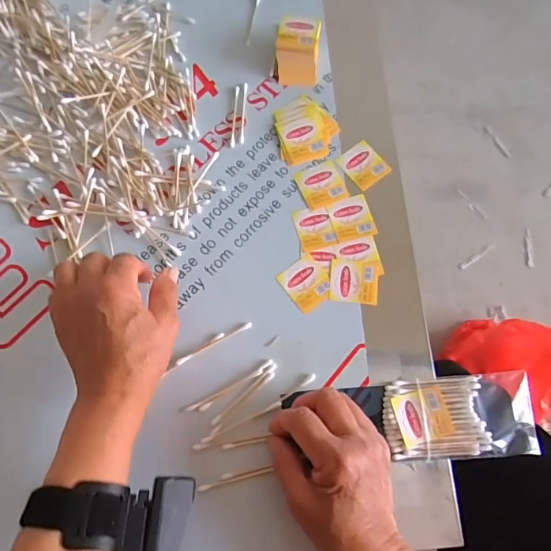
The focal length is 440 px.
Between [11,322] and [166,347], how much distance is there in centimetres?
16.4

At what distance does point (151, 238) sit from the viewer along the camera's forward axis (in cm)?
40.7

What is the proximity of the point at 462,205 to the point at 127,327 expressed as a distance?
31.67 inches

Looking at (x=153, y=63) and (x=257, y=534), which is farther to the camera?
(x=153, y=63)

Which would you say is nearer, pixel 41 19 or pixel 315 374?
pixel 315 374

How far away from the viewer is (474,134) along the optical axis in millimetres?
992

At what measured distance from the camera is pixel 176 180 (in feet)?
1.386

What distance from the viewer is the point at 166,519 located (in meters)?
0.281

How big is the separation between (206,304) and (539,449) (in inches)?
11.82

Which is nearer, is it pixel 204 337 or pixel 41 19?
pixel 204 337

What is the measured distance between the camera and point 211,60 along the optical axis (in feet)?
1.539

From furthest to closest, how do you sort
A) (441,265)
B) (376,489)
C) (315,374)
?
1. (441,265)
2. (315,374)
3. (376,489)

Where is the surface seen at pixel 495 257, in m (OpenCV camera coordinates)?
(0.443, -0.036, 0.888)

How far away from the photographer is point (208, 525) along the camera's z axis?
33.3 centimetres

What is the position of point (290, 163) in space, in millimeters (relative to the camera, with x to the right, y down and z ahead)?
(15, -111, 436)

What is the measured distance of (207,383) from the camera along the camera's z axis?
0.370m

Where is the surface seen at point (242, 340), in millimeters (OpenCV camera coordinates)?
(-28, 57, 383)

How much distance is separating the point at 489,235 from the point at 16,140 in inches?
33.02

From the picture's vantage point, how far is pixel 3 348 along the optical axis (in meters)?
0.376

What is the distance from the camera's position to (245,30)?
48.5cm

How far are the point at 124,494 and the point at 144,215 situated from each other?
23.8cm

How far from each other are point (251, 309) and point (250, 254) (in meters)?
0.053

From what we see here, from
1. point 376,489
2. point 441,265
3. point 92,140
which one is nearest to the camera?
point 376,489
